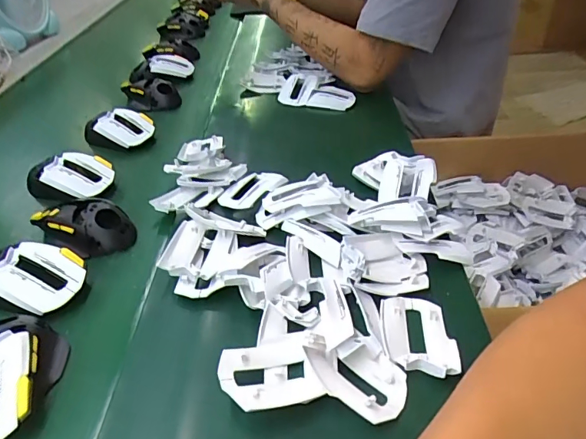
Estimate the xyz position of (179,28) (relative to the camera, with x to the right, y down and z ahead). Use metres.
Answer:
(-0.259, -0.435, 1.036)

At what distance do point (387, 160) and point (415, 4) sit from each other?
0.242m

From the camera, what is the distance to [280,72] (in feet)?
2.758

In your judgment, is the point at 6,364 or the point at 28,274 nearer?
the point at 6,364

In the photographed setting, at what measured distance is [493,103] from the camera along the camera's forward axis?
0.825m

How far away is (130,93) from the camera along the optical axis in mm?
763

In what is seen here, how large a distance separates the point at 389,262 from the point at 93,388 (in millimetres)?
278

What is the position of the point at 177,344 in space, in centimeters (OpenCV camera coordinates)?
(-9.7, 10.5, 38.2)

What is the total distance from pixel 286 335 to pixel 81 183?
33.3 cm

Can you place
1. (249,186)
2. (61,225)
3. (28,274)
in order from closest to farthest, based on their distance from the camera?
(28,274) < (61,225) < (249,186)

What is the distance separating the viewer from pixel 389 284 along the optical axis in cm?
41.3

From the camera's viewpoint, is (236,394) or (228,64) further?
(228,64)

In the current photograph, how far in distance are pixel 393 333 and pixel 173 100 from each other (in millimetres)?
572

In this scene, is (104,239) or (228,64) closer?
(104,239)

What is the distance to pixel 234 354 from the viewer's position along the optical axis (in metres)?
0.338

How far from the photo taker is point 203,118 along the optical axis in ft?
2.623

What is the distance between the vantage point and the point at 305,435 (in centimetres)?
31.0

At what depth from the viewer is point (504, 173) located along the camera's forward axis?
781 millimetres

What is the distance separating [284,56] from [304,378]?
68.0cm

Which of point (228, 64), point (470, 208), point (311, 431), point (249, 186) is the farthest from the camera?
point (228, 64)

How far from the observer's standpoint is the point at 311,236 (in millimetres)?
454

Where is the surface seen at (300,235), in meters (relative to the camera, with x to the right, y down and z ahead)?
(0.008, 0.016, 0.453)

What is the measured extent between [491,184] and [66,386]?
64.9 cm
